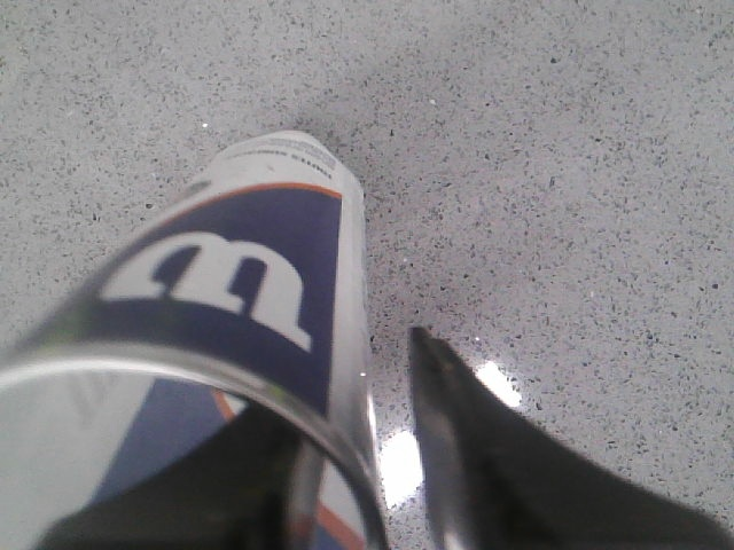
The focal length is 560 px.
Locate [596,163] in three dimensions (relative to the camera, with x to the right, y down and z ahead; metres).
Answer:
(0.119, -0.046, 0.296)

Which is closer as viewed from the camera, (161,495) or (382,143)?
(161,495)

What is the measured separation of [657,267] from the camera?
11.38 inches

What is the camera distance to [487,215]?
291 millimetres

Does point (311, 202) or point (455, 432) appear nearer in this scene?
point (455, 432)

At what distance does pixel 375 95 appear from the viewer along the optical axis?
0.984ft

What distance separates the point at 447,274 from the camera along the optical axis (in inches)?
11.28

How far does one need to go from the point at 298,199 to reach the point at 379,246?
0.132 meters

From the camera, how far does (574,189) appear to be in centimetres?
29.4

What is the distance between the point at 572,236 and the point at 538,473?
23.1 centimetres

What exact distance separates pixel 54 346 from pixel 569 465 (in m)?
0.080

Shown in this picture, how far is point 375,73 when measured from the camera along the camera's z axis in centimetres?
30.2

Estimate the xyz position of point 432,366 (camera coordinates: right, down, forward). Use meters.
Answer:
(0.014, 0.024, 0.120)

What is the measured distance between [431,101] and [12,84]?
8.64 inches

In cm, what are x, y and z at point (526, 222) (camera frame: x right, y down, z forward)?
(8.2, -1.5, 29.1)

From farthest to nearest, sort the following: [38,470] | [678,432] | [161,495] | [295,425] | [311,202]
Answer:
[678,432] → [311,202] → [38,470] → [295,425] → [161,495]

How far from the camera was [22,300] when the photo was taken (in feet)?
0.922

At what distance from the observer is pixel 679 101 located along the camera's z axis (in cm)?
30.2

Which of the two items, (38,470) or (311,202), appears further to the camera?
(311,202)

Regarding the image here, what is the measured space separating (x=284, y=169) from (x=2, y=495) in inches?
4.35

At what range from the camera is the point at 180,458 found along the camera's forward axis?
74 millimetres

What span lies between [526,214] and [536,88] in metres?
0.069

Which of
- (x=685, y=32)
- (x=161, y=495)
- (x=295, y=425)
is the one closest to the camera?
(x=161, y=495)
